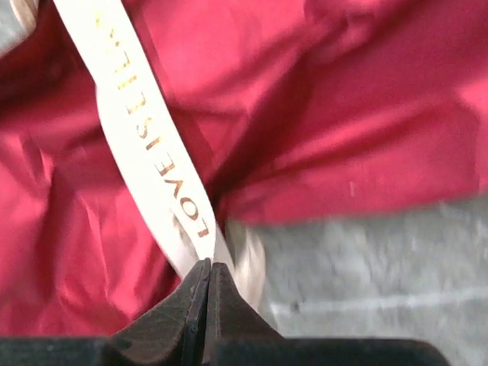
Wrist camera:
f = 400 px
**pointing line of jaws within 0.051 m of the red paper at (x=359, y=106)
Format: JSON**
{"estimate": false}

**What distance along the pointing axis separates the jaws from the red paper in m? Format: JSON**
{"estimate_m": 0.068}

